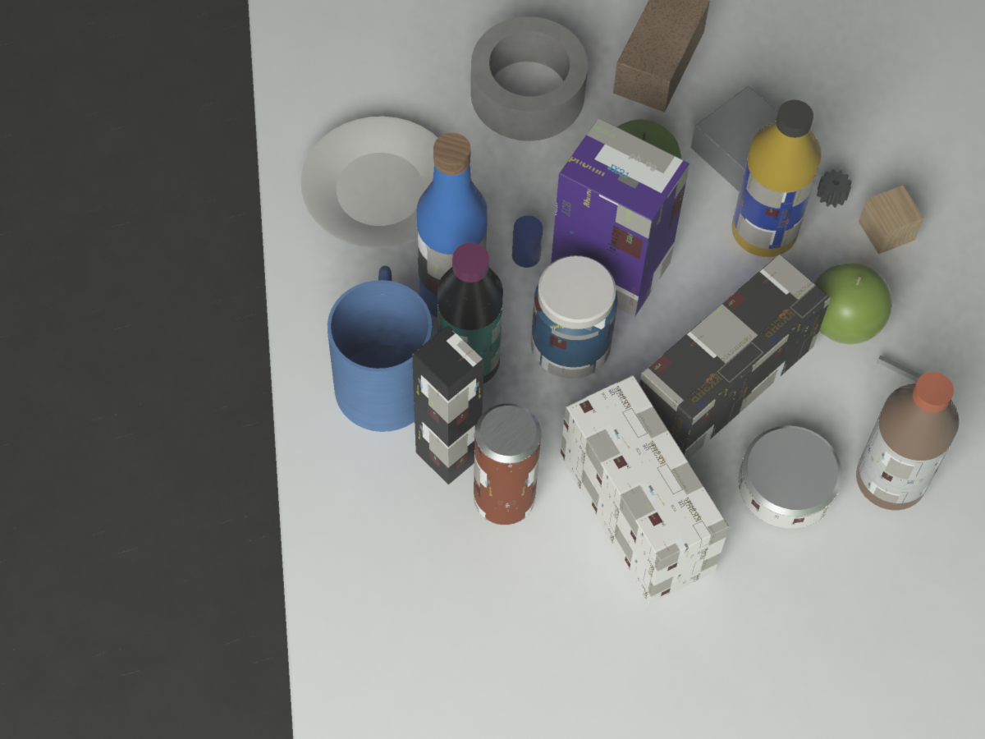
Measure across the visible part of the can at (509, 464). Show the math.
Real size ≈ 5.1 cm
Endpoints: (475, 463), (538, 465)
Size in the image = √((538 - 475)² + (465 - 463)²) = 63 px
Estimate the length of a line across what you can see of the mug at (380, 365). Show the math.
Real size ≈ 13.7 cm
Endpoints: (377, 280), (384, 431)
Size in the image = √((384 - 377)² + (431 - 280)²) = 151 px
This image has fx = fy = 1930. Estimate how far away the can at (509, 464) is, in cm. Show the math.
Distance from the camera = focal length · real size / size in the image = 1930 · 5.1 / 63 = 156.2 cm
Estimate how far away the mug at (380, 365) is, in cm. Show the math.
Distance from the camera = focal length · real size / size in the image = 1930 · 13.7 / 151 = 175.1 cm
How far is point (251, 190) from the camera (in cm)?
274.6
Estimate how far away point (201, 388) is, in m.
2.598
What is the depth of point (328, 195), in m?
1.795
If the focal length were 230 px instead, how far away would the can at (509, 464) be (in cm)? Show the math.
Distance from the camera = focal length · real size / size in the image = 230 · 5.1 / 63 = 18.6 cm
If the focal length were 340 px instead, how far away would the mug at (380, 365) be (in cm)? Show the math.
Distance from the camera = focal length · real size / size in the image = 340 · 13.7 / 151 = 30.8 cm
